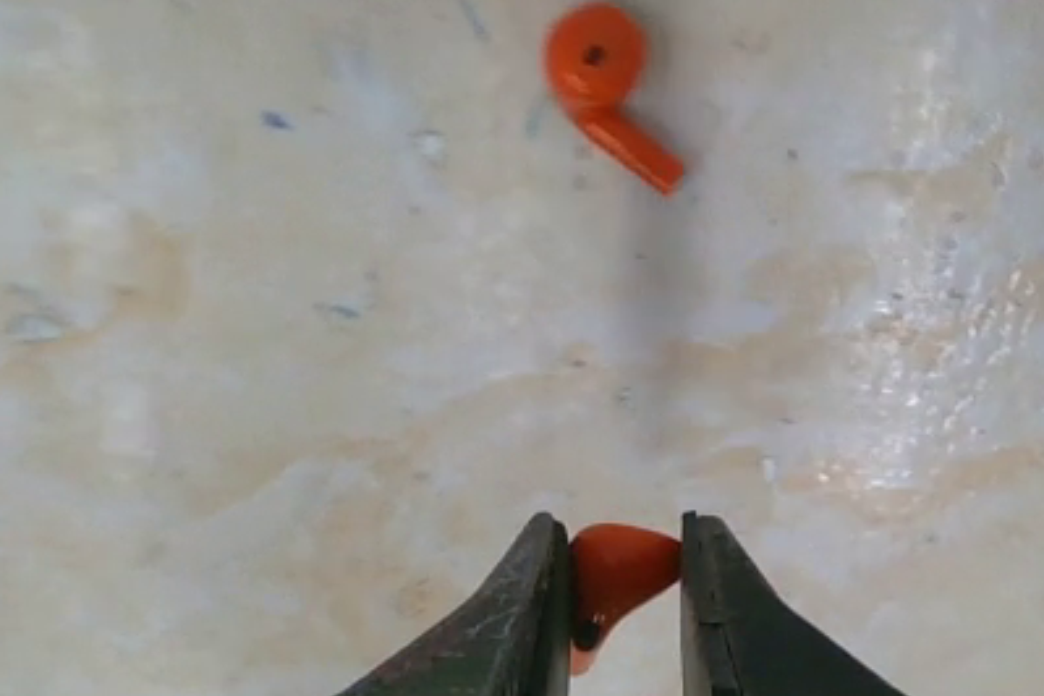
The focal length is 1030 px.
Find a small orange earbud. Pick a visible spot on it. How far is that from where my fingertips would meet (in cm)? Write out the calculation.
Where the fingertips would meet: at (636, 532), depth ≈ 14.9 cm
Small orange earbud: at (595, 45), depth ≈ 15.4 cm
Ahead = object depth − fingertip depth = 15.4 − 14.9 = 0.5 cm
Right of the fingertips ≈ -0.6 cm
Down from the fingertips ≈ -7.2 cm
Distance = √(ahead² + right² + down²) = √(0.5² + (-0.6)² + (-7.2)²) = 7.2 cm
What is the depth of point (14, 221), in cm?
17.9
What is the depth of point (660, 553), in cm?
13.9
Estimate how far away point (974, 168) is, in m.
0.170
